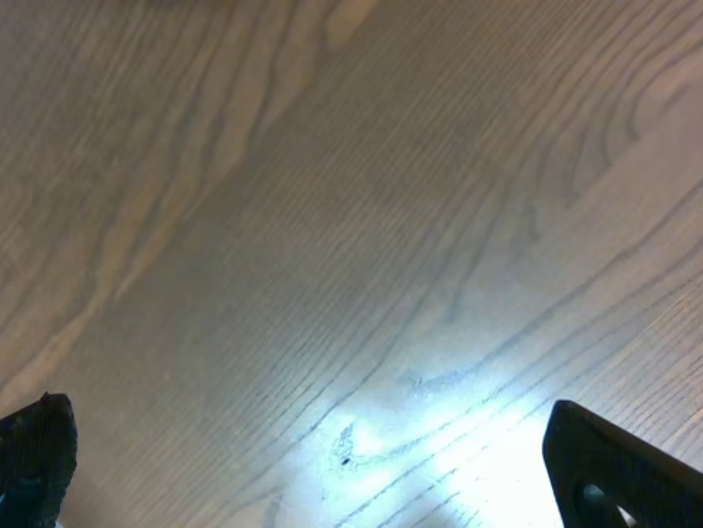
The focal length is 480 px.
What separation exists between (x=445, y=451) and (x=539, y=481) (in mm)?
72

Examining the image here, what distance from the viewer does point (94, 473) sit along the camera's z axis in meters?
0.340

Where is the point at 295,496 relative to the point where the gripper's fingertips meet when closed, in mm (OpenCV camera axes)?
(-33, 138, 255)

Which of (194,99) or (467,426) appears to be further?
(467,426)

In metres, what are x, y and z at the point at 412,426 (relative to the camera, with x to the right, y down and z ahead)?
(0.043, 0.115, 0.344)

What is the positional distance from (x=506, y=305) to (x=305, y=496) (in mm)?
200

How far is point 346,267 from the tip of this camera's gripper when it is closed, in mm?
231

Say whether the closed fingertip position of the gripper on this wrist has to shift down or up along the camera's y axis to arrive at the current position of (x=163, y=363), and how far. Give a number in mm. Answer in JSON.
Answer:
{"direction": "down", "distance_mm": 36}

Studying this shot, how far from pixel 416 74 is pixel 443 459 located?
0.873 ft

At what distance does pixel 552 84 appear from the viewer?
1.019ft

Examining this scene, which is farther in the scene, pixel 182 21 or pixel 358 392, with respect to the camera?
pixel 358 392

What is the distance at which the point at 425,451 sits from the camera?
34.7cm

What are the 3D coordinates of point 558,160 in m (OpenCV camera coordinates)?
(0.133, -0.067, 0.318)

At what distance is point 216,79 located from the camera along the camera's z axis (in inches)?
11.82

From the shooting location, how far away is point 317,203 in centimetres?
31.6

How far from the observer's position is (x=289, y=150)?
1.016 feet

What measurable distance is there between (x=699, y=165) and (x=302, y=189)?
0.255 m

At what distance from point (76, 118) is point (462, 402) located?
32.8cm

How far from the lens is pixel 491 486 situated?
353mm

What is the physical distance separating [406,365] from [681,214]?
0.205 m

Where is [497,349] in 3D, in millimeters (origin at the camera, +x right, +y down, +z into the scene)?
(99, 59, 337)

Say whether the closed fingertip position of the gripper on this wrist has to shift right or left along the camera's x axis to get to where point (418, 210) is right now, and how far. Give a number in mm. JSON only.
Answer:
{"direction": "right", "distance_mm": 52}

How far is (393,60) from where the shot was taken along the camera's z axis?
11.96 inches

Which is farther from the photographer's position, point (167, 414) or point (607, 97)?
point (167, 414)

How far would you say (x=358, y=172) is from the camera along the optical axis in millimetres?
314
